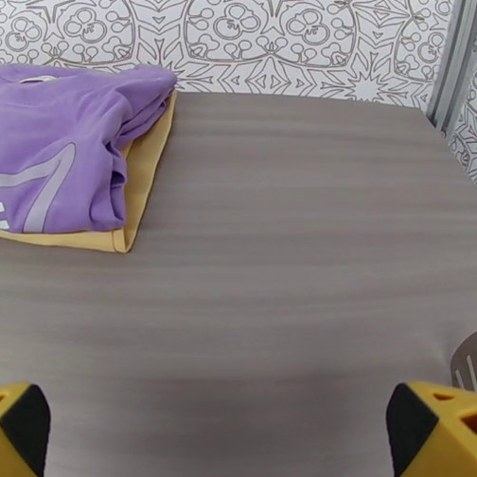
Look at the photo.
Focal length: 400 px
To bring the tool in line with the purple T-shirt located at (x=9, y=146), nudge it left.
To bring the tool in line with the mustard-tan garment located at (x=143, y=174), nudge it left.
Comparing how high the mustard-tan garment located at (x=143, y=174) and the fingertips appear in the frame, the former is higher.
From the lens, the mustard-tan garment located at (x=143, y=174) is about 11.7 inches away.
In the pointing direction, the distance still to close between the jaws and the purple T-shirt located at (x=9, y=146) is 6.9 inches.
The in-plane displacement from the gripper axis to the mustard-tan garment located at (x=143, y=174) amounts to 2.6 inches left and 0.9 inches down.
